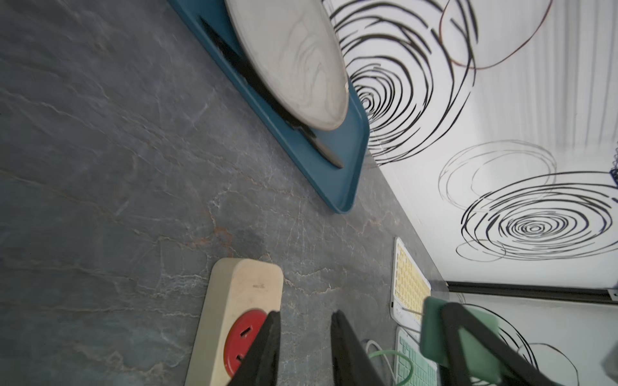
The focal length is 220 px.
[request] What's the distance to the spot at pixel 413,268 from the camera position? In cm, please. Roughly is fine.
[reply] 49cm.
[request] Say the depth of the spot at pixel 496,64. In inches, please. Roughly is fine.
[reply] 12in.
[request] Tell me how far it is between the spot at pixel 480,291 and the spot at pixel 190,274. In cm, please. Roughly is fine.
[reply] 95cm.
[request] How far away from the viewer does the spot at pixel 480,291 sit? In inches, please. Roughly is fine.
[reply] 30in.
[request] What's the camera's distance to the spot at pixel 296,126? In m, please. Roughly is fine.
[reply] 0.25m.
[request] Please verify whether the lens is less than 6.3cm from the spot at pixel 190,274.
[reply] No.
